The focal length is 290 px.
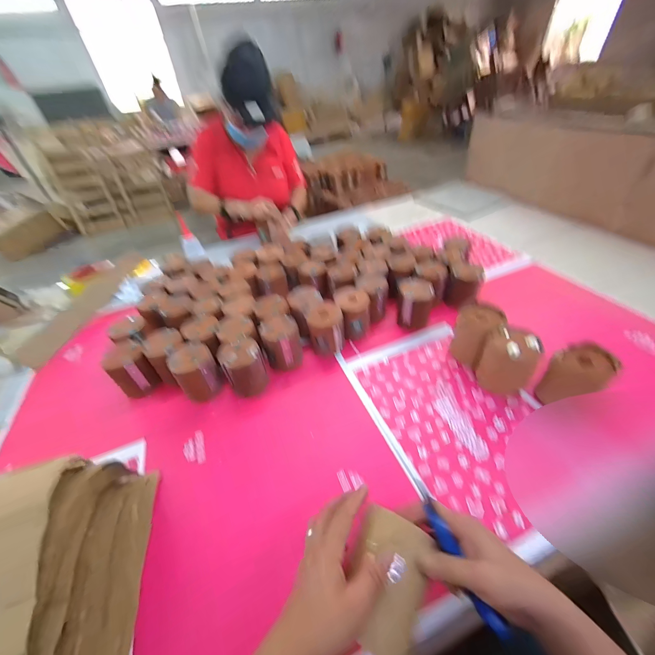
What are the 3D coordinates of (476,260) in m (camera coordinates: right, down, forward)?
(0.463, -0.208, 0.916)

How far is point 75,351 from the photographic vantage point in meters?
0.756

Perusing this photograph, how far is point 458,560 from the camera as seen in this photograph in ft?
0.956

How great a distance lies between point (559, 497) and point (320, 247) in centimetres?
78.6

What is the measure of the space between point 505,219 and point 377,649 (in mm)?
1254

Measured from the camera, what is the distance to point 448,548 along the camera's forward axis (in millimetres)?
302

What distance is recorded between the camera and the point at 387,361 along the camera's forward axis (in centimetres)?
65.4

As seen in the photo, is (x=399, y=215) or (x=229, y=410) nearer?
(x=229, y=410)

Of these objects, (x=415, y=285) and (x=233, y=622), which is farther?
(x=415, y=285)

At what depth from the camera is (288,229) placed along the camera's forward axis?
1137mm

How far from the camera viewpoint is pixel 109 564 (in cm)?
39.3

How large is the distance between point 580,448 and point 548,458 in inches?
2.60

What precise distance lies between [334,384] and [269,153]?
36.06 inches

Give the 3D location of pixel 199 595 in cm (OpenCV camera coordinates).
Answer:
(-20.9, 43.9, 48.2)

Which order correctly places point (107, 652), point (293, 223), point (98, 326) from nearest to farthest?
1. point (107, 652)
2. point (98, 326)
3. point (293, 223)

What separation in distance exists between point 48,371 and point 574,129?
174.2 cm

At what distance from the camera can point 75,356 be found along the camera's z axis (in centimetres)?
74.0

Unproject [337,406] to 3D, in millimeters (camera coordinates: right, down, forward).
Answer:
(24, 185, 687)

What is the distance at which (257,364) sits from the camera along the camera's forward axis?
0.578 meters

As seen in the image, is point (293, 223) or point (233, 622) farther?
point (293, 223)

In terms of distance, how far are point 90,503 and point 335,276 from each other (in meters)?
0.626

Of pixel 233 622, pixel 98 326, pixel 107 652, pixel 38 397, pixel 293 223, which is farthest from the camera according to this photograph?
pixel 293 223

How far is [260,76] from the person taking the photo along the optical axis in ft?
3.081
